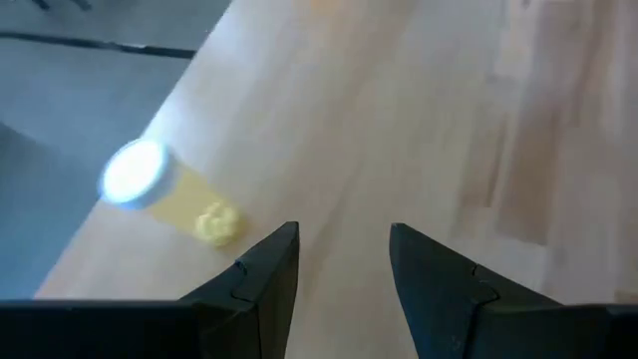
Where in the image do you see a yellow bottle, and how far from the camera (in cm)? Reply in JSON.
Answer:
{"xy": [159, 194], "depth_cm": 11.4}

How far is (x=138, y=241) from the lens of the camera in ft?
0.57

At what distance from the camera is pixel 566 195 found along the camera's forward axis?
26.1 centimetres

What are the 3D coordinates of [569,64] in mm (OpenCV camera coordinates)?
(243, -115, 312)

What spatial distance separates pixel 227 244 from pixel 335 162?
0.07 m

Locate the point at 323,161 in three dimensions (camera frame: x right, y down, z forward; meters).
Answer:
(0.001, -0.011, 0.167)

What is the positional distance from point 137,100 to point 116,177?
198.0cm

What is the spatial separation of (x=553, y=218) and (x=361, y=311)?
212 mm

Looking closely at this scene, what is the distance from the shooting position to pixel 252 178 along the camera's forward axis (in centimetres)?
17.4

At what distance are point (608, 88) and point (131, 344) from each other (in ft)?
1.30

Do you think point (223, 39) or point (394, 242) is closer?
point (394, 242)

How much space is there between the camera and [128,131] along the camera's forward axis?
1.69 metres

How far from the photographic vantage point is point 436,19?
0.613 ft

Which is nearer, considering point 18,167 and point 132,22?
point 18,167

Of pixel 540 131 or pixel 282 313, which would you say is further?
pixel 540 131

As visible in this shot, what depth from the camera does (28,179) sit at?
174.0cm

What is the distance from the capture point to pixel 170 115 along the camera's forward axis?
0.693ft

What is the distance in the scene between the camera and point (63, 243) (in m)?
1.47
